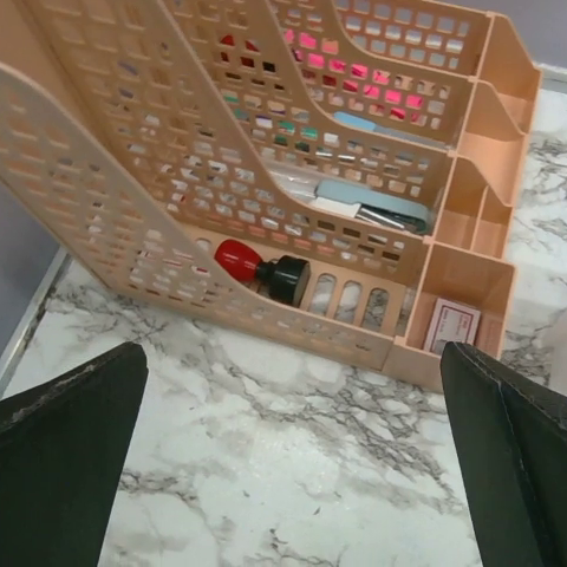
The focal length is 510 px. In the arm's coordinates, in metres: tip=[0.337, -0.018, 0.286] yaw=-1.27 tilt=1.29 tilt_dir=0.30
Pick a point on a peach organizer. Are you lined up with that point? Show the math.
Peach organizer: pixel (129, 105)
Going straight down, the gripper lands at: (306, 457)
Error right in the image ~ -0.114 m
Error up in the image ~ 0.200 m
Image right, in the arm's axes = (cos(yaw), sin(yaw)) = (cos(-1.27), sin(-1.27)) = (0.296, -0.955)
Image up, in the arm's axes = (-sin(yaw), cos(yaw)) = (0.955, 0.296)
Move = error right * image right + error up * image up = -0.114 * (0.296, -0.955) + 0.200 * (0.955, 0.296) = (0.157, 0.168) m
Goal = tip + move = (0.337, -0.018) + (0.157, 0.168) = (0.494, 0.150) m
Length of the move = sqrt(0.157**2 + 0.168**2) = 0.230 m
Lined up (within 0.02 m)? 0.230 >= 0.02, so no
